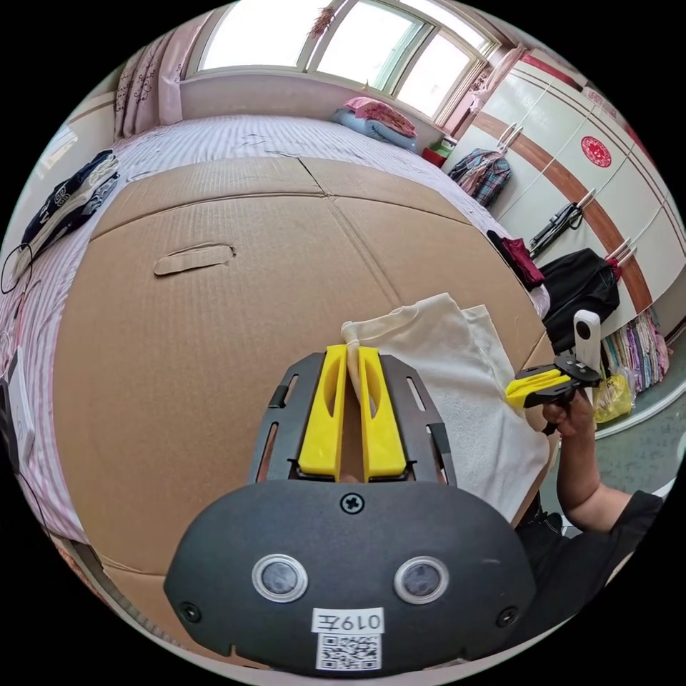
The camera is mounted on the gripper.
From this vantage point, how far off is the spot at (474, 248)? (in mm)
563 millimetres
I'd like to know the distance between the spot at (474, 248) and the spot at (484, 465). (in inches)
26 inches
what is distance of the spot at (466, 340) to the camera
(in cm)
27 centimetres
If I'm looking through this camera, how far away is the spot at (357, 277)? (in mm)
294 millimetres
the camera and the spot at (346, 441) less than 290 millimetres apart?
yes
